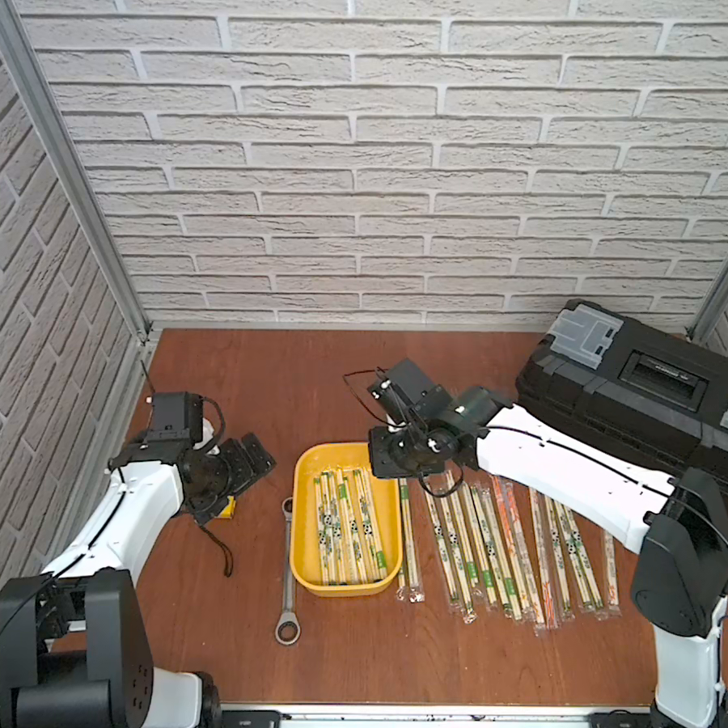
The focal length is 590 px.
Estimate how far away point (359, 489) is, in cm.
98.6
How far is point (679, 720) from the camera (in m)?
0.642
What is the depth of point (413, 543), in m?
0.930
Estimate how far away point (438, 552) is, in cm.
92.2
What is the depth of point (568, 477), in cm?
53.9
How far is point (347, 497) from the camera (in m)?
0.973
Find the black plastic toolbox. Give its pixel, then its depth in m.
(670, 399), 0.898 m
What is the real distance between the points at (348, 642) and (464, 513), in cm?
27.2
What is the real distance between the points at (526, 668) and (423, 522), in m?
0.260
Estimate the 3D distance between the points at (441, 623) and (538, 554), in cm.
18.9
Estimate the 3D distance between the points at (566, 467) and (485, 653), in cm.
41.7
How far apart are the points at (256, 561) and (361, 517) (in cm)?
17.9
